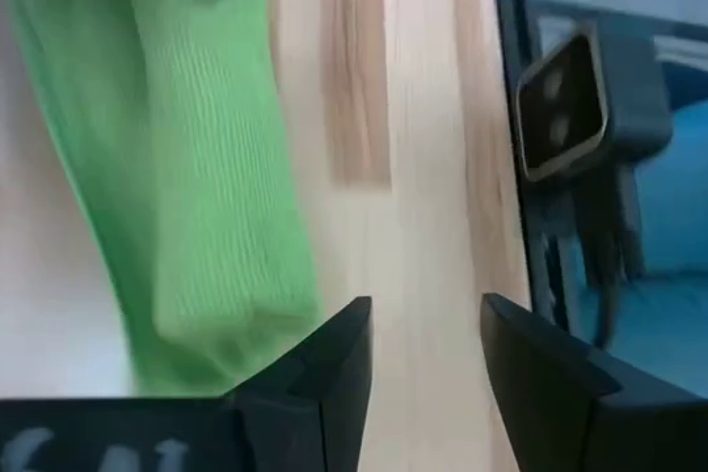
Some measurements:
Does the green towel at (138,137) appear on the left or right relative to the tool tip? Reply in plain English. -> Aligning the TCP with the green towel at (138,137) requires a shift to the left.
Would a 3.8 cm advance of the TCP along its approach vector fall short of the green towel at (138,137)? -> Yes.
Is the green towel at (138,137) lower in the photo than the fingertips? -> No.
